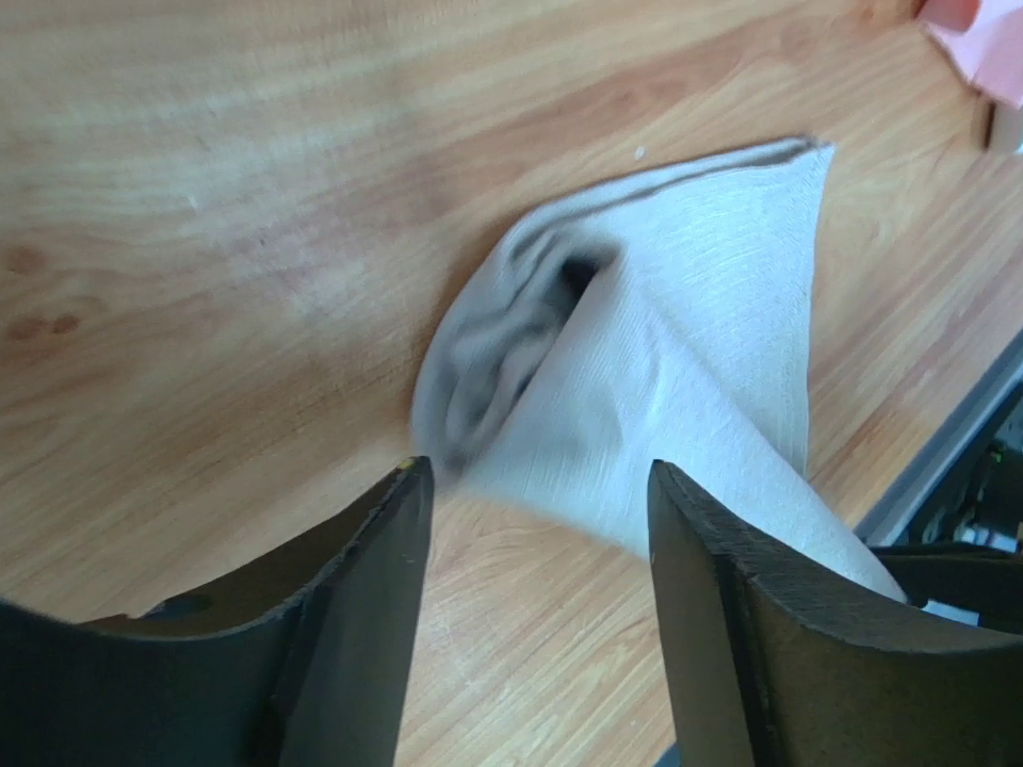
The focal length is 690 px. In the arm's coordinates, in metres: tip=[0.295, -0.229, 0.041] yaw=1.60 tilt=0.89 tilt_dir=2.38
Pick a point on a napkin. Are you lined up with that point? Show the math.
Napkin: pixel (668, 352)
Where the gripper would land if it went straight down: (448, 433)
Gap right in the image ≈ 0.075 m
Gap up in the image ≈ 0.011 m
Image right, in the arm's axes = (cos(yaw), sin(yaw)) = (cos(1.60), sin(1.60)) = (-0.029, 1.000)
Image up, in the arm's axes = (-sin(yaw), cos(yaw)) = (-1.000, -0.029)
Move = gap right · image right + gap up · image up = 0.075 · (-0.029, 1.000) + 0.011 · (-1.000, -0.029) = (-0.013, 0.075) m
New position = tip + move = (0.295, -0.229) + (-0.013, 0.075) = (0.282, -0.154) m
Length of the move = √((-0.013)² + 0.075²) = 0.076 m
Lined up (within 0.02 m)? 0.076 ≥ 0.02, so no
